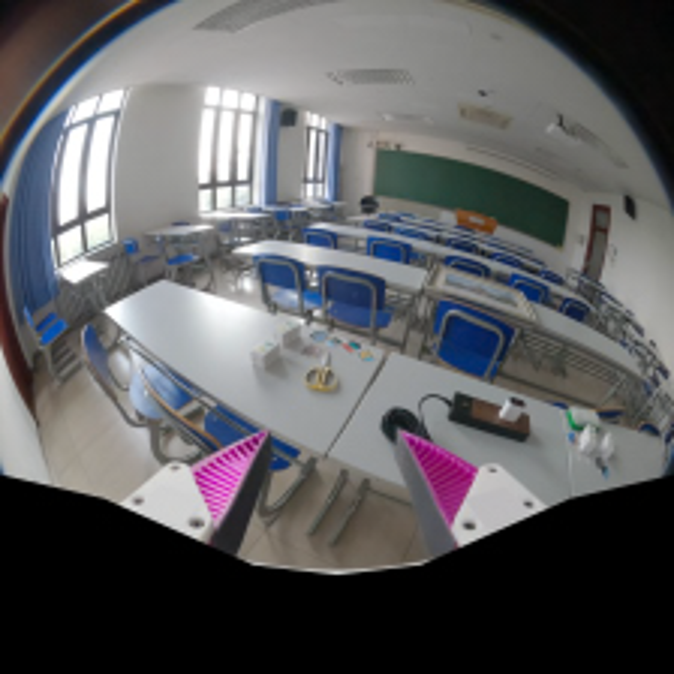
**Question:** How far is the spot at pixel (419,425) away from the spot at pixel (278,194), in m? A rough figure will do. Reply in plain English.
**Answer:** 5.3 m or so.

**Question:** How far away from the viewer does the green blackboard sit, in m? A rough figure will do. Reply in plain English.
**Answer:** 5.3 m, roughly.

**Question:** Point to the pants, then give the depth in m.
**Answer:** I can't see the pants here.

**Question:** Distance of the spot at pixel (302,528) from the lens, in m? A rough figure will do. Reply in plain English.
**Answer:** About 0.9 m from the camera.

